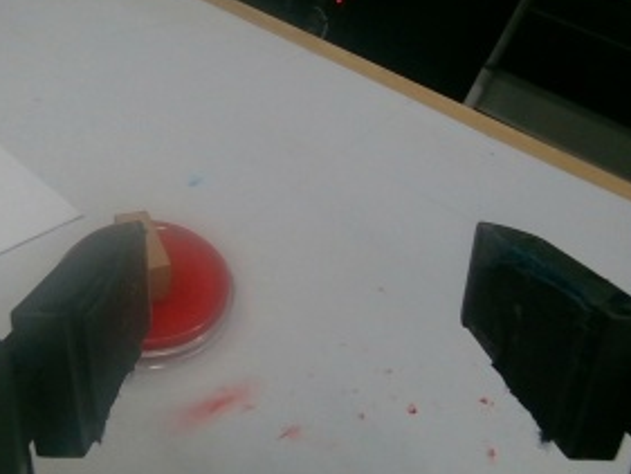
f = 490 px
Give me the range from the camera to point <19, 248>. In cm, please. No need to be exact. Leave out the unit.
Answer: 22
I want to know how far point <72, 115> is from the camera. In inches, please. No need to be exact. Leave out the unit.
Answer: 12
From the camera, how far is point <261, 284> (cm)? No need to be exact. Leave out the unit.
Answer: 25
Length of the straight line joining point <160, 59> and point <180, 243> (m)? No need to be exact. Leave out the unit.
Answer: 0.25
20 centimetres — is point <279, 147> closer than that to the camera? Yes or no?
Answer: No
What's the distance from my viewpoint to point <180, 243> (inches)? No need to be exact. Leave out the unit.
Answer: 9
